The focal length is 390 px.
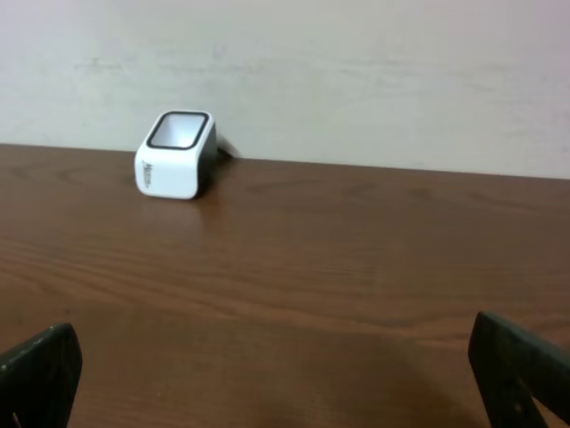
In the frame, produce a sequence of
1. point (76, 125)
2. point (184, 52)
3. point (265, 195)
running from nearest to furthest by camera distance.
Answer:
point (265, 195), point (184, 52), point (76, 125)

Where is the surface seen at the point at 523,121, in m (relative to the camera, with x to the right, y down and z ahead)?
(0.326, -0.126, 0.538)

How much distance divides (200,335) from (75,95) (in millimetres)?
520

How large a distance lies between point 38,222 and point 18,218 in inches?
1.31

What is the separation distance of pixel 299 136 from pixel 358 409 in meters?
0.425

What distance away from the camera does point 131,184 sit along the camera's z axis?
55.3 cm

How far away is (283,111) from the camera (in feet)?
1.925

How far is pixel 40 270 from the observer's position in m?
0.382

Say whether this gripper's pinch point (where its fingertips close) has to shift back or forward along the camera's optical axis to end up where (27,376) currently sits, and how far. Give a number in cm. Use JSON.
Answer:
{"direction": "back", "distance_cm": 2.5}

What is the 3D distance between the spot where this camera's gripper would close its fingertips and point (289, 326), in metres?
0.237

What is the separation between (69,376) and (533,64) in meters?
0.602

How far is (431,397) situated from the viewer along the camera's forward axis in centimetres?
27.0

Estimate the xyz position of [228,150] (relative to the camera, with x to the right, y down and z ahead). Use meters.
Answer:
(-0.094, -0.105, 0.634)

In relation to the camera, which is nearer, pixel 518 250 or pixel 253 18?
pixel 518 250

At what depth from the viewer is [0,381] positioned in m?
0.065

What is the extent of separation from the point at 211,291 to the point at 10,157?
52.4 centimetres

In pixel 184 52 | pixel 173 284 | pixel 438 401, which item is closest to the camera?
pixel 438 401

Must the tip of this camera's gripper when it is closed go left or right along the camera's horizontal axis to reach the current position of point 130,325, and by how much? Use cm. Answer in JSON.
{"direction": "left", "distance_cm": 12.8}

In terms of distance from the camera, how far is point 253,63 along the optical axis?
55.9cm

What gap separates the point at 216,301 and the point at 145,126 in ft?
1.330

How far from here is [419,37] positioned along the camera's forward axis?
1.672 ft

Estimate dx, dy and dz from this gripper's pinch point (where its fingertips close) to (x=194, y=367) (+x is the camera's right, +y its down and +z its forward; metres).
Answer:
(-0.064, 0.081, 0.192)

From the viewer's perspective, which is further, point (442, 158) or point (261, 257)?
point (442, 158)

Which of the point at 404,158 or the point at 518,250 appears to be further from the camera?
the point at 404,158

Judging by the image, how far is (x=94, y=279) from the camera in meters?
0.370

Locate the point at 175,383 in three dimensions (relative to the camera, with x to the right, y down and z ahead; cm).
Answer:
(-8.0, 12.3, 27.5)

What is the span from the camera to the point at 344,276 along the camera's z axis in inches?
14.97
